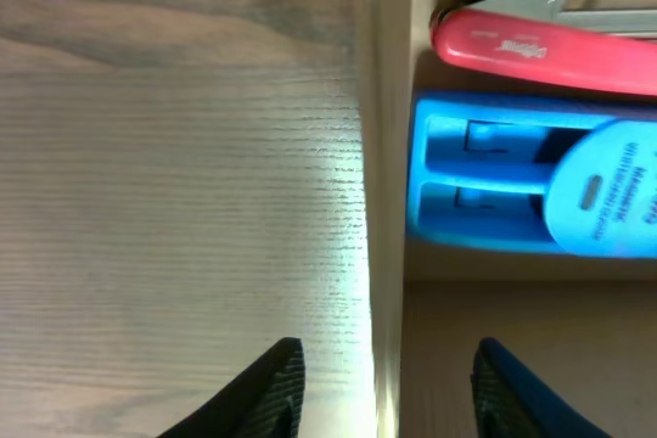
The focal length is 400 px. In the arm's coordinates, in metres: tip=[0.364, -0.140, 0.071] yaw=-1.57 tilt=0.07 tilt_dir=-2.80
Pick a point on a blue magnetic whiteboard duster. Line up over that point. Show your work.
Blue magnetic whiteboard duster: pixel (548, 175)
Going straight down, the gripper lands at: (378, 205)
Error right in the image ~ 0.057 m
Error up in the image ~ 0.024 m
Image right, in the arm's axes = (cos(yaw), sin(yaw)) = (cos(-1.57), sin(-1.57)) = (0.001, -1.000)
Image up, in the arm's axes = (-sin(yaw), cos(yaw)) = (1.000, 0.001)
Move = error right * image right + error up * image up = 0.057 * (0.001, -1.000) + 0.024 * (1.000, 0.001) = (0.024, -0.057) m
New position = tip + move = (0.364, -0.140) + (0.024, -0.057) = (0.388, -0.197) m
Length of the move = sqrt(0.024**2 + (-0.057)**2) = 0.062 m
Lined up before the move (within 0.02 m)? 0.062 >= 0.02, so no
